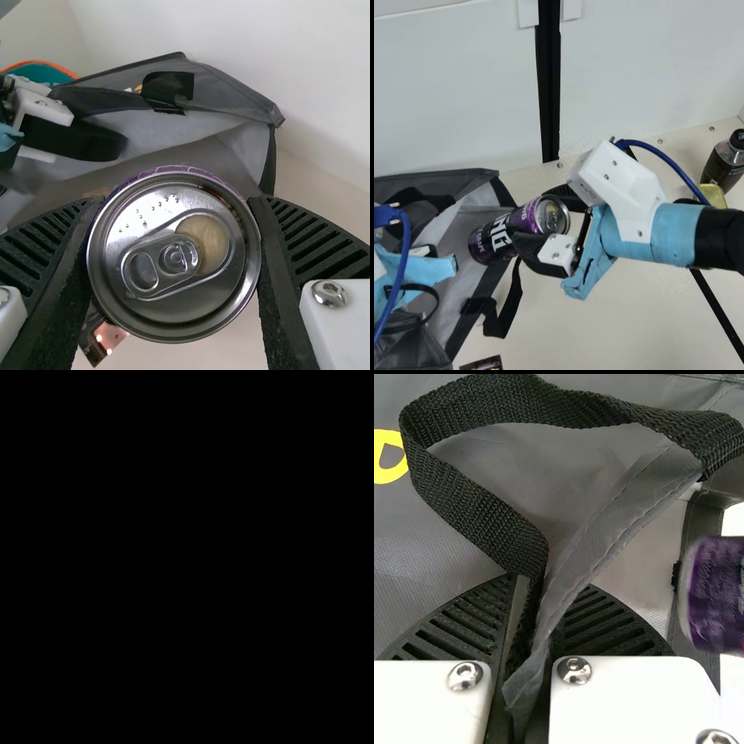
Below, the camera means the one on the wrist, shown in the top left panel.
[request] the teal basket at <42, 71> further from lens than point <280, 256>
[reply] Yes
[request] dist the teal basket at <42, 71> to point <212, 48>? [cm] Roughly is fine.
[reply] 43 cm
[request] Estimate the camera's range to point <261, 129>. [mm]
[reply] 250 mm
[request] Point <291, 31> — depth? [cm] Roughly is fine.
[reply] 38 cm
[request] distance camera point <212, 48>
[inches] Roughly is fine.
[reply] 20 in
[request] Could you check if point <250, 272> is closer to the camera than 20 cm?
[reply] Yes
